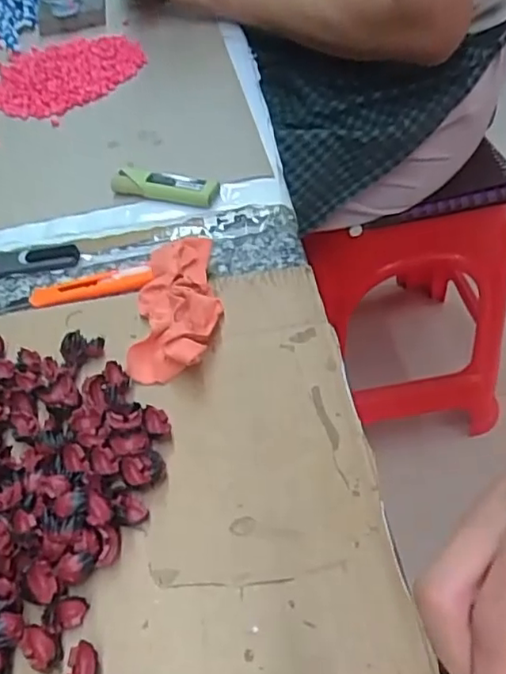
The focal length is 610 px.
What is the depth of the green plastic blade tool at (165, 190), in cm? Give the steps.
Opposite edges: (112, 178), (217, 196)
Actual size across the view ≈ 7.9 cm
Apparent size = sqrt((217 - 112)^2 + (196 - 178)^2) = 107 px
Depth = focal length * actual size / apparent size = 610 * 7.9 / 107 = 45.0 cm
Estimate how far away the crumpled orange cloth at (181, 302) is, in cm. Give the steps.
Opposite edges: (193, 237), (164, 383)
Actual size across the view ≈ 8.7 cm
Apparent size = sqrt((193 - 164)^2 + (383 - 237)^2) = 149 px
Depth = focal length * actual size / apparent size = 610 * 8.7 / 149 = 35.6 cm
